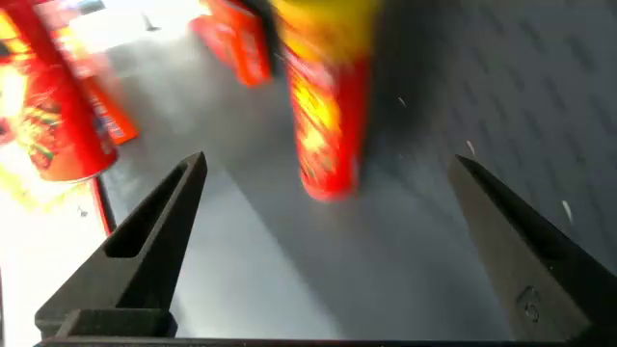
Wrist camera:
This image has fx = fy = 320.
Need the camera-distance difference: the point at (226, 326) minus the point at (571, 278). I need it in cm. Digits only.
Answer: 21.9
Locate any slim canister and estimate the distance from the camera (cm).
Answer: (328, 106), 26.0 cm
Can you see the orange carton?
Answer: Yes
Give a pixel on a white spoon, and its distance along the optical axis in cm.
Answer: No white spoon visible
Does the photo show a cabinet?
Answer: No
